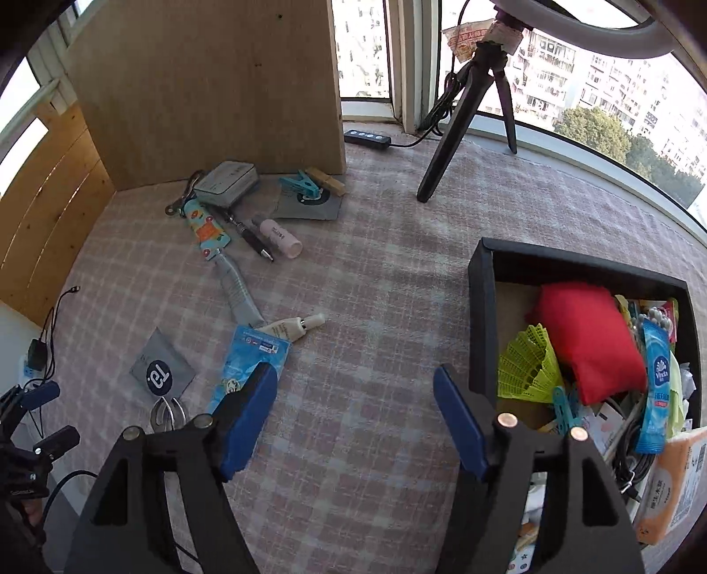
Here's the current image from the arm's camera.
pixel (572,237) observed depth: 24.0 centimetres
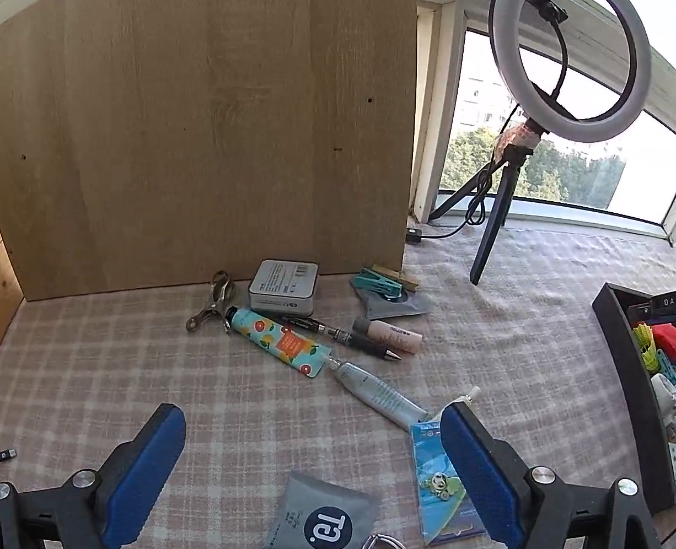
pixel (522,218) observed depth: 55.8 centimetres
